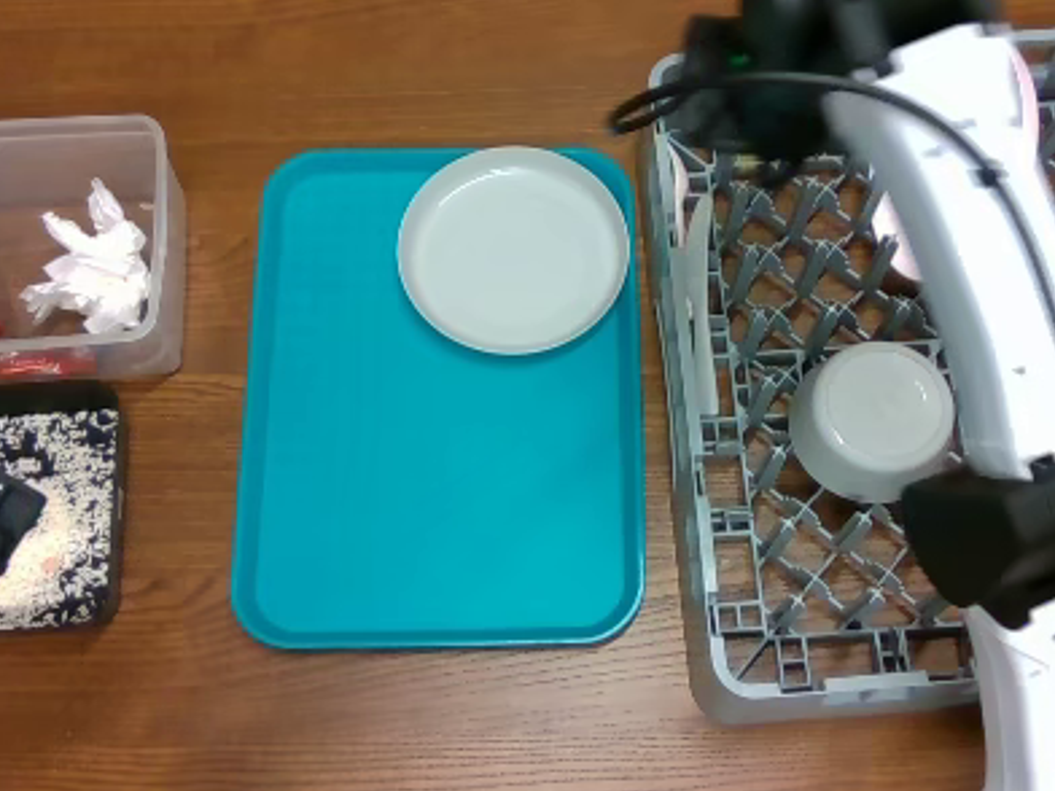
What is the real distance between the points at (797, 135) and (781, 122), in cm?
3.5
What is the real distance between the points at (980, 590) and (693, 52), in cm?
32.1
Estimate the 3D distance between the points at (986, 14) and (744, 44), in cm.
15.6
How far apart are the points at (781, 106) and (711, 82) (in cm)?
5.8
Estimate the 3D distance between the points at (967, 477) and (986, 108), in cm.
16.9
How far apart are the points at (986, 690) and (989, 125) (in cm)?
30.3
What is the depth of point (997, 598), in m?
0.558
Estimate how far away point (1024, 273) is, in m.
0.492
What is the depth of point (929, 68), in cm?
48.8
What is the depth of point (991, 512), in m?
0.498
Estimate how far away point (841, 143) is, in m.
0.670
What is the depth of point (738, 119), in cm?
66.6
